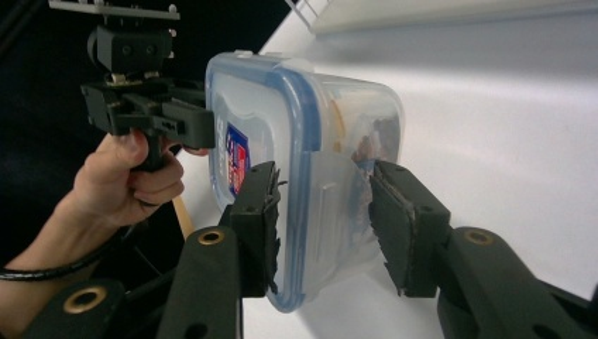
Of the spot at pixel (107, 298) and the spot at pixel (577, 19), the camera is farther from the spot at pixel (577, 19).
The spot at pixel (436, 243) and the spot at pixel (467, 110) sit about 14 centimetres from each other.
The camera depth at the spot at pixel (467, 110) is 18 centimetres.
Seen from the camera, the spot at pixel (358, 216) lies at a depth of 11 centimetres.
The distance from the camera to the spot at pixel (302, 199) is 9 centimetres.
From the viewpoint of this photo, the spot at pixel (508, 264) is 6 centimetres away.
The camera sees the spot at pixel (436, 243) at a depth of 7 centimetres.
